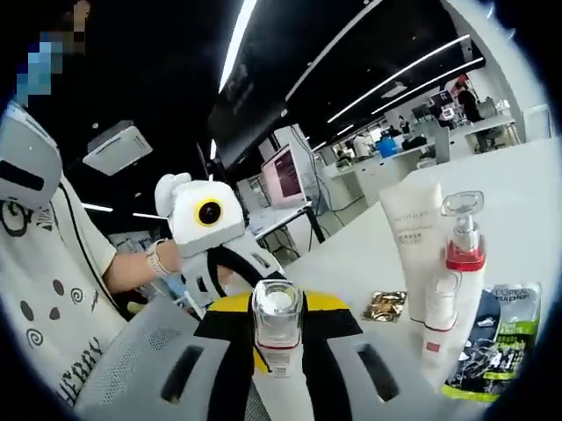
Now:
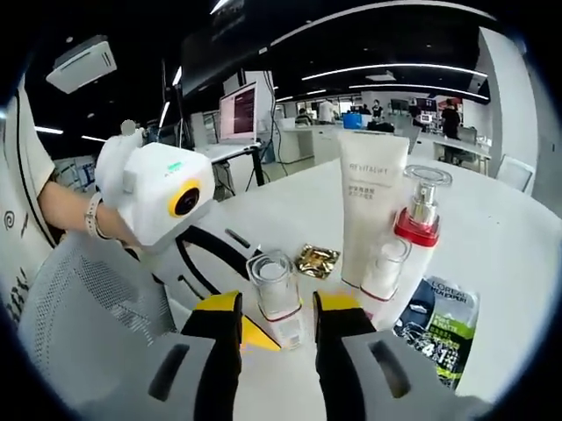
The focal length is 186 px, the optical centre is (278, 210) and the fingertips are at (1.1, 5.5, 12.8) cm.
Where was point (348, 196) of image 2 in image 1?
[400, 245]
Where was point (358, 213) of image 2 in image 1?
[412, 258]
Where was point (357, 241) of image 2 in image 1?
[417, 283]
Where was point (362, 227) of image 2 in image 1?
[418, 270]
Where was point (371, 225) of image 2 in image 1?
[425, 266]
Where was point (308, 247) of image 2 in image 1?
[377, 294]
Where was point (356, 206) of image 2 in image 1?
[409, 252]
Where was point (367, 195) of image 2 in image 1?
[416, 239]
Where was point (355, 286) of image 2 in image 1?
[421, 322]
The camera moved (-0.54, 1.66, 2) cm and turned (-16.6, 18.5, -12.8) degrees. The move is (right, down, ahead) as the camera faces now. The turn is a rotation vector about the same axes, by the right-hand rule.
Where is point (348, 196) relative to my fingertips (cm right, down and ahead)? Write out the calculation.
In image 1: (400, 245)
Lens distortion: too large to triangulate
Depth ≈ 14.9 cm
Right of the camera ≈ 5.9 cm
Down from the camera ≈ -1.3 cm
Offset = (right, down, depth) − fingertips = (5.9, -1.3, 14.9) − (1.1, 5.5, 12.8) = (4.8, -6.8, 2.1) cm
Is that point where the fingertips would close? no
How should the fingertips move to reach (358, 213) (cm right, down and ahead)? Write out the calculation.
In image 1: (412, 258)
Lens distortion: too large to triangulate
Depth ≈ 14.6 cm
Right of the camera ≈ 6.7 cm
Down from the camera ≈ 0.2 cm
Offset = (right, down, depth) − fingertips = (6.7, 0.2, 14.6) − (1.1, 5.5, 12.8) = (5.6, -5.3, 1.8) cm
Is that point where the fingertips would close? no
